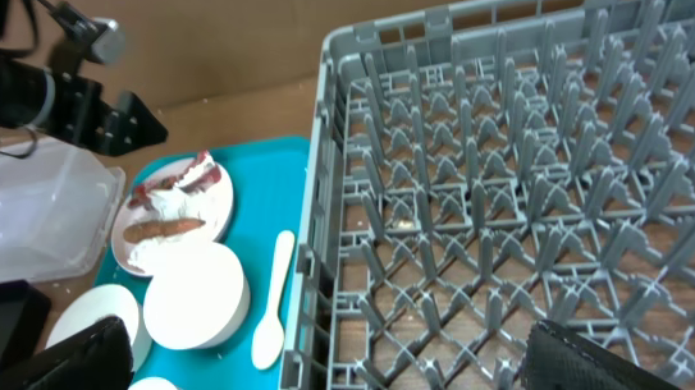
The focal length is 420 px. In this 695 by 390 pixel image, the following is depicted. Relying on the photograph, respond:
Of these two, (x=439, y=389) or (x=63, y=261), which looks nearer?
(x=439, y=389)

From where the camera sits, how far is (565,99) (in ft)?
1.46

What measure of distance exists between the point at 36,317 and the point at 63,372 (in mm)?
597

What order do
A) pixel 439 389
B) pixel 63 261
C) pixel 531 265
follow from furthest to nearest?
pixel 63 261 → pixel 531 265 → pixel 439 389

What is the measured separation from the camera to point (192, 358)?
45.6 cm

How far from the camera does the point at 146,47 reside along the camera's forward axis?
2.092ft

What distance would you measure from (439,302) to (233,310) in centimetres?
21.2

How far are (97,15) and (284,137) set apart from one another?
33.0 centimetres

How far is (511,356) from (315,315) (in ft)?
0.59

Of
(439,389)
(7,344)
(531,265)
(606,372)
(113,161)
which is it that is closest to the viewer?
(606,372)

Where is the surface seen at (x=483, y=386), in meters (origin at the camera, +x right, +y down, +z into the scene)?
(0.119, 0.169, 0.372)

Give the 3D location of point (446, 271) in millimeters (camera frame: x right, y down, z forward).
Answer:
(102, 80, 442)

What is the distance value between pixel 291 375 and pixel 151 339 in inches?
9.15

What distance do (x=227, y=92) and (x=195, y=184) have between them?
0.23 metres

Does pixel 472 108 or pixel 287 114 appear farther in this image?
pixel 287 114

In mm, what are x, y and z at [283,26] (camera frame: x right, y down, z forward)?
(-95, -251, 606)

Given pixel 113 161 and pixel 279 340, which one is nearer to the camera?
pixel 279 340

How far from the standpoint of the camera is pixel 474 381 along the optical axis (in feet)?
1.24

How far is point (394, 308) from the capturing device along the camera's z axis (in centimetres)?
41.7

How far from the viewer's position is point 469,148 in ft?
1.40

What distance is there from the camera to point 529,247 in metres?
0.44

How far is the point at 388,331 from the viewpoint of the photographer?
41.8cm

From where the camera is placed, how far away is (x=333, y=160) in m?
0.49
